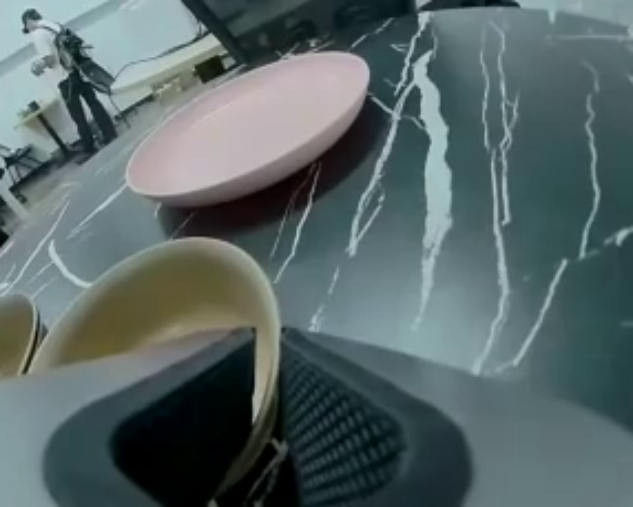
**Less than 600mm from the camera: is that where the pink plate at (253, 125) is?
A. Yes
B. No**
A

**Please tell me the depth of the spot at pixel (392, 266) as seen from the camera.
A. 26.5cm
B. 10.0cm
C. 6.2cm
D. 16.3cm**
D

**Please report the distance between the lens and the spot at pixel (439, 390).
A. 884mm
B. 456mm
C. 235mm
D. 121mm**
D

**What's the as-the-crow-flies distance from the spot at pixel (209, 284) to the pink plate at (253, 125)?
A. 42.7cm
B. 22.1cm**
B

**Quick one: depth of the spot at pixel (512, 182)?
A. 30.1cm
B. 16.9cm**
B

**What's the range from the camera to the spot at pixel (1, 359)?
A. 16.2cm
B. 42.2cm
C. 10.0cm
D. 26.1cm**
A

